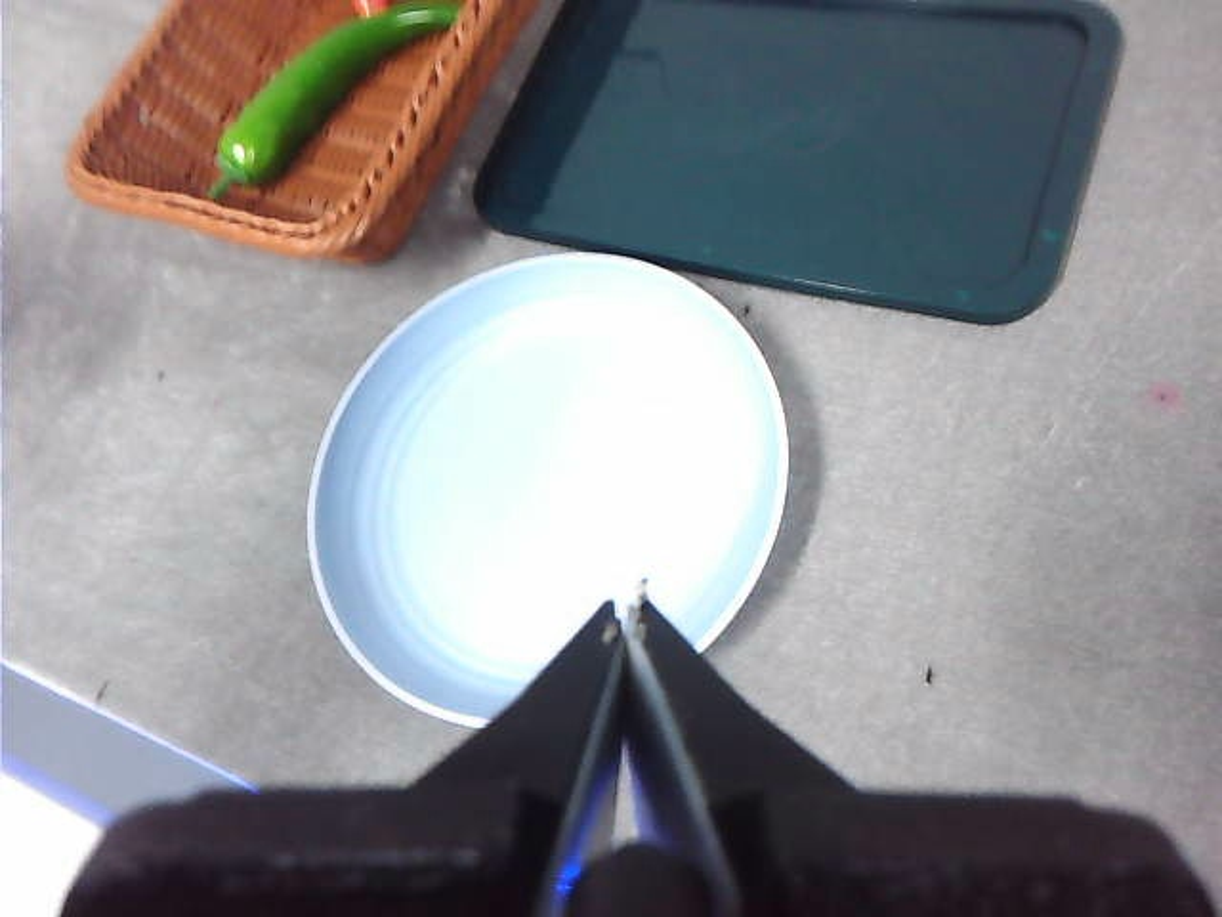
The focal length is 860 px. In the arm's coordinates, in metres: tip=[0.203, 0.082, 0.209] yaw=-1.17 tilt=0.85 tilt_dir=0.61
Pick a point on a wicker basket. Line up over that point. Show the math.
Wicker basket: at (409, 132)
Spot straight below the gripper: (756, 790)
Error right in the image ≈ -0.127 m
Error up in the image ≈ 0.260 m
Image right, in the arm's axes = (cos(yaw), sin(yaw)) = (cos(-1.17), sin(-1.17)) = (0.390, -0.921)
Image up, in the arm's axes = (-sin(yaw), cos(yaw)) = (0.921, 0.390)
Move = error right × image right + error up × image up = -0.127 × (0.390, -0.921) + 0.260 × (0.921, 0.390) = (0.190, 0.218) m
Target = tip + move = (0.203, 0.082) + (0.190, 0.218) = (0.393, 0.300) m
Distance to move = √(0.190² + 0.218²) = 0.289 m
Lined up to begin with (within 0.02 m)? 0.289 ≥ 0.02, so no
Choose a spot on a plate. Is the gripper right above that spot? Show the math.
Plate: at (562, 438)
Spot straight below the gripper: (756, 790)
Error right in the image ≈ -0.074 m
Error up in the image ≈ 0.141 m
Image right, in the arm's axes = (cos(yaw), sin(yaw)) = (cos(-1.17), sin(-1.17)) = (0.390, -0.921)
Image up, in the arm's axes = (-sin(yaw), cos(yaw)) = (0.921, 0.390)
Move = error right × image right + error up × image up = -0.074 × (0.390, -0.921) + 0.141 × (0.921, 0.390) = (0.101, 0.123) m
Target = tip + move = (0.203, 0.082) + (0.101, 0.123) = (0.304, 0.205) m
Distance to move = √(0.101² + 0.123²) = 0.159 m
Lined up (within 0.02 m)? 0.159 ≥ 0.02, so no
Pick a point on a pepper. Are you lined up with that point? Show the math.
Pepper: at (256, 148)
Spot straight below the gripper: (756, 790)
Error right in the image ≈ -0.222 m
Error up in the image ≈ 0.292 m
Image right, in the arm's axes = (cos(yaw), sin(yaw)) = (cos(-1.17), sin(-1.17)) = (0.390, -0.921)
Image up, in the arm's axes = (-sin(yaw), cos(yaw)) = (0.921, 0.390)
Move = error right × image right + error up × image up = -0.222 × (0.390, -0.921) + 0.292 × (0.921, 0.390) = (0.182, 0.318) m
Target = tip + move = (0.203, 0.082) + (0.182, 0.318) = (0.385, 0.400) m
Distance to move = √(0.182² + 0.318²) = 0.366 m
Lined up (within 0.02 m)? 0.366 ≥ 0.02, so no
